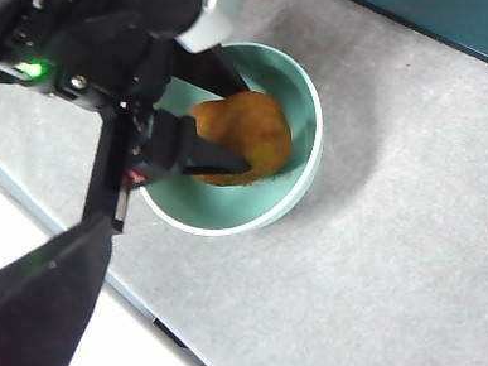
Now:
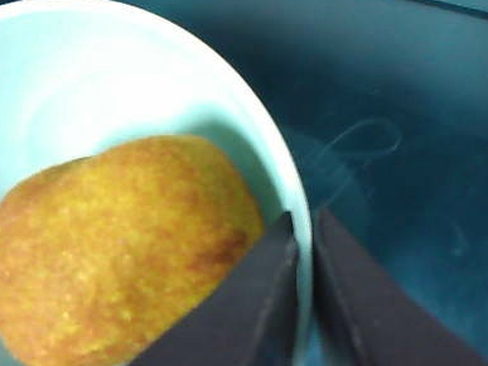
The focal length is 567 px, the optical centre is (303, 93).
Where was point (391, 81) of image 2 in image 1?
out of view
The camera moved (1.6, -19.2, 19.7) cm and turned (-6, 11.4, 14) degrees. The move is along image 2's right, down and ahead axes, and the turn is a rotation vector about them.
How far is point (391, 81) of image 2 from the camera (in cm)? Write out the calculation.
In image 1: out of view, so can't triangulate
Depth ≈ 20.0 cm
